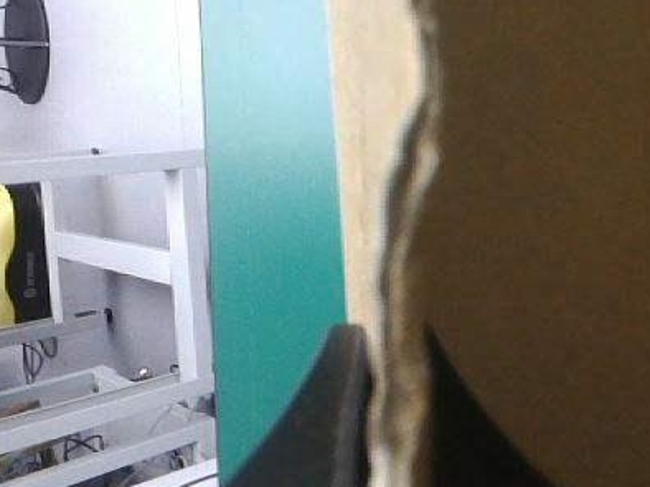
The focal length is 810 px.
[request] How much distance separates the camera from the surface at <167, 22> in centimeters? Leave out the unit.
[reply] 235.3
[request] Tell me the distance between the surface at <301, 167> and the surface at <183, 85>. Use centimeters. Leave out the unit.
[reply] 194.1
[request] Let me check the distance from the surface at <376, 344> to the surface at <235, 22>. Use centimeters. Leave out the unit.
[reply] 43.0
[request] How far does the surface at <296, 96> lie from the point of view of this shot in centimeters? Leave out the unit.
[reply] 46.2
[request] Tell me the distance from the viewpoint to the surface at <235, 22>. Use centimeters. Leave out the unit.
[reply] 50.5
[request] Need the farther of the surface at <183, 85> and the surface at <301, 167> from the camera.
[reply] surface at <183, 85>
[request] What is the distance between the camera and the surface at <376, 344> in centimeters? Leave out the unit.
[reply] 10.7
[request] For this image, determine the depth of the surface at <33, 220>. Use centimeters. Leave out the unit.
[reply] 316.5
